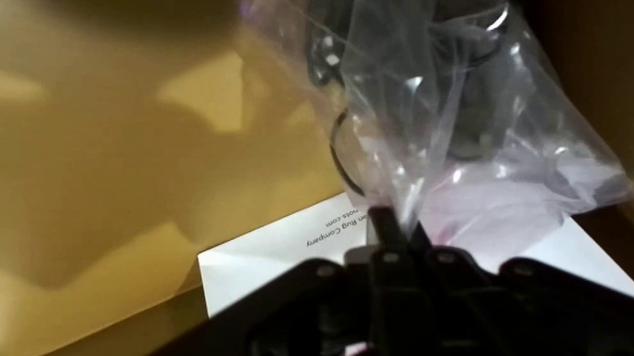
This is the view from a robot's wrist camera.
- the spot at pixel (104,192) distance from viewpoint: 0.297 m
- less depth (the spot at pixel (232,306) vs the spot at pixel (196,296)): the spot at pixel (232,306)
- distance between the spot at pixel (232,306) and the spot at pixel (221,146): 0.200 m
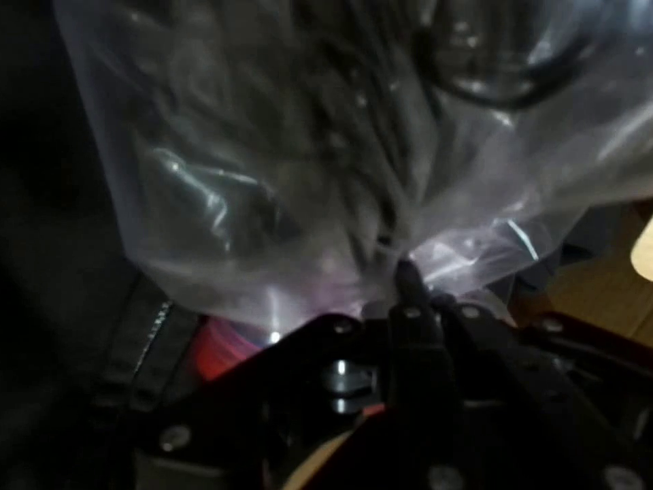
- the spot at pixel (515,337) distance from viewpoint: 0.120 m
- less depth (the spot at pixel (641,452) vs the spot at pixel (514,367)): the spot at pixel (641,452)
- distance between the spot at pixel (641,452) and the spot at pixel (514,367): 0.027 m
